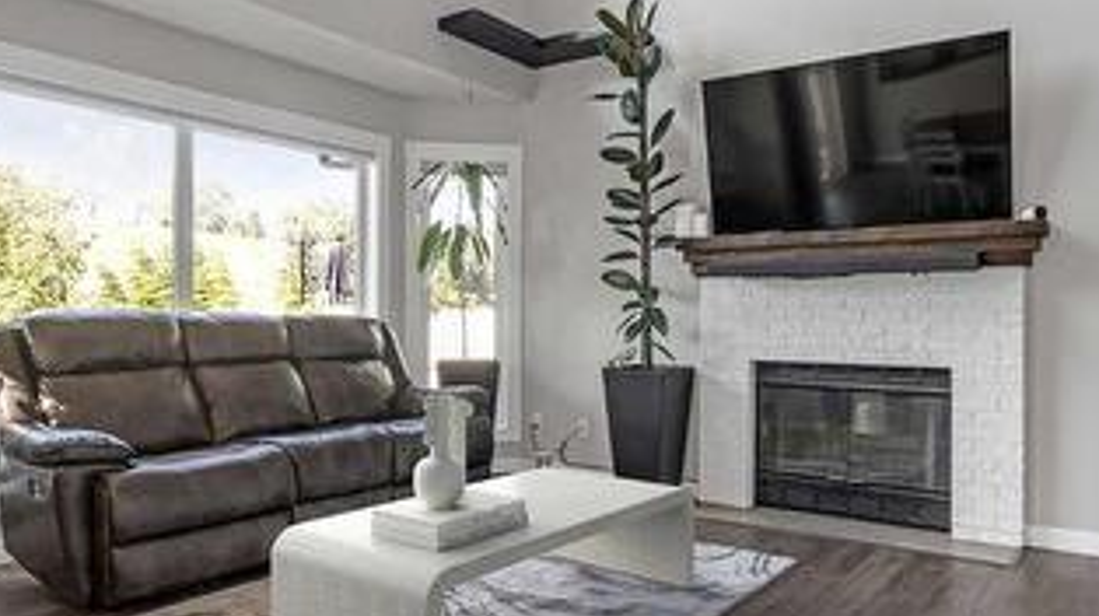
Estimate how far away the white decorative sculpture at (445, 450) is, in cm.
245.9
